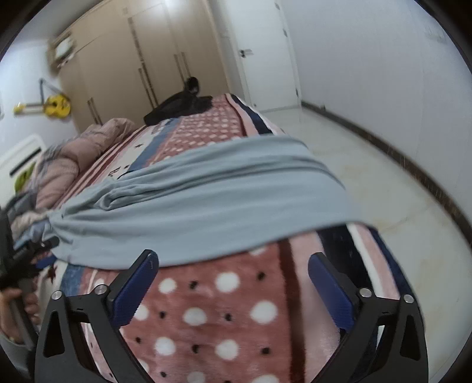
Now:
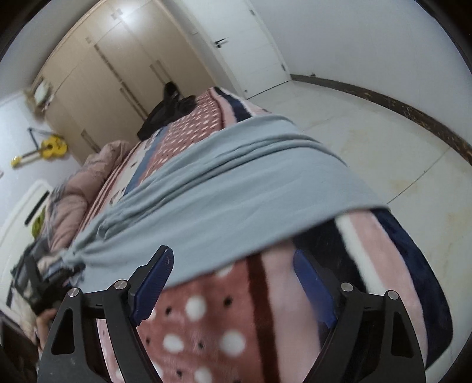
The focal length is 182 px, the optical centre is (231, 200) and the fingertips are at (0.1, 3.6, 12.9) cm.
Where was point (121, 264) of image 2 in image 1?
[131, 236]
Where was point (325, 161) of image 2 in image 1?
[332, 186]
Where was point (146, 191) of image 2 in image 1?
[164, 174]
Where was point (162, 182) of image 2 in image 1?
[183, 169]
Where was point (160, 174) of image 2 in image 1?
[179, 162]
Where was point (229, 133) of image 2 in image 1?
[253, 142]
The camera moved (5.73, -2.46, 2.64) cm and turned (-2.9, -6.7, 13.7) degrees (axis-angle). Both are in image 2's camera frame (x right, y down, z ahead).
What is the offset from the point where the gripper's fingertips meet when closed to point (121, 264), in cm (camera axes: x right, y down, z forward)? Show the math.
Match in image 1: (131, 236)
Lens distortion: too large to triangulate
Depth ≈ 21.7 cm
Right of the camera ≈ -15.9 cm
Down from the camera ≈ 9.2 cm
From the fingertips = (right, down, depth) − fingertips = (-15.9, 9.2, 21.7) − (0.1, 3.6, 12.9) = (-16.0, 5.6, 8.8) cm
Between the fingers? no
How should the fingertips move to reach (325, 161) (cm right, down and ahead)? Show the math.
Match in image 1: (332, 186)
Lens distortion: too large to triangulate
Depth ≈ 16.9 cm
Right of the camera ≈ 9.8 cm
Down from the camera ≈ -4.1 cm
From the fingertips = (right, down, depth) − fingertips = (9.8, -4.1, 16.9) − (0.1, 3.6, 12.9) = (9.7, -7.7, 4.0) cm
Between the fingers? no
